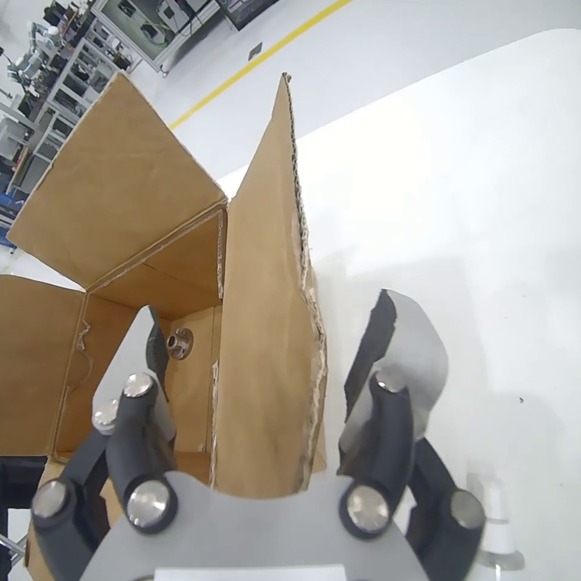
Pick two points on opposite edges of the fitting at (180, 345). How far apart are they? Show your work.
Physical size ≈ 5.5 cm
Opposite edges: (180, 328), (180, 360)
Size in pixels = 360 − 328 = 32 px
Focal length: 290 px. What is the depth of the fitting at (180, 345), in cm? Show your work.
Depth = focal length × physical size ÷ size in pixels = 290 × 5.5 ÷ 32 = 49.8 cm
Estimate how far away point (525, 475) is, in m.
0.20
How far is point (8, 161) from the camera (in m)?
4.12
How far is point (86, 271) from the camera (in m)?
0.39
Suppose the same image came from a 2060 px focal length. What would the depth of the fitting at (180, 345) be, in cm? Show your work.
Depth = focal length × physical size ÷ size in pixels = 2060 × 5.5 ÷ 32 = 354.1 cm
